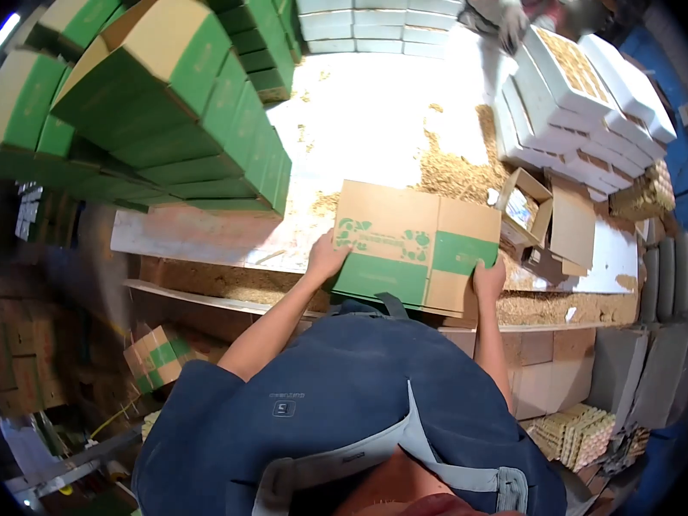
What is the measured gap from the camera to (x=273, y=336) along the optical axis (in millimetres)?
414

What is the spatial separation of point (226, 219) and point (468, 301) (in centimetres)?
73.3

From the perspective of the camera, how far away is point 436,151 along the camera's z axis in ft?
2.417

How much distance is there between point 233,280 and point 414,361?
0.797 meters

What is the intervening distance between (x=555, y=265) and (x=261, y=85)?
1.083 metres

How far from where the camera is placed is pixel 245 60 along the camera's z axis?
21.31 inches

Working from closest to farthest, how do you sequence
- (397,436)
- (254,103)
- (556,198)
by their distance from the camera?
(397,436), (254,103), (556,198)

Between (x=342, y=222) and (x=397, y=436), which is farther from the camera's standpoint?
(x=342, y=222)

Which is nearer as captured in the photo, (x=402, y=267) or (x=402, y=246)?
(x=402, y=246)

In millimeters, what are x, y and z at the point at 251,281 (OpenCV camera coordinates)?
(-326, 83, 892)

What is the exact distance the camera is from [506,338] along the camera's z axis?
47.30 inches

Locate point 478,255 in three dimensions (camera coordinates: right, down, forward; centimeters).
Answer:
(33.9, -0.4, 60.4)

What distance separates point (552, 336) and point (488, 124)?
1.288 metres

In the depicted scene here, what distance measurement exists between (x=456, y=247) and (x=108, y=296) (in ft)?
7.734

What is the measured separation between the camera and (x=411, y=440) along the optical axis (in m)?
0.163

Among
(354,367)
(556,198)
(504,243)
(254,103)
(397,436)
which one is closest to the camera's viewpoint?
(397,436)

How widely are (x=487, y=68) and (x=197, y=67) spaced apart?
1.080 m

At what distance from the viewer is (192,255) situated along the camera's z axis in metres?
0.765

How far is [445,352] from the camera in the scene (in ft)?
0.898

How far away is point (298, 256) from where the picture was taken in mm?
738

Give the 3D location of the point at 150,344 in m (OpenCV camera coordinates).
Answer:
(-0.945, 0.431, 0.986)

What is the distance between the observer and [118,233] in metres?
0.778
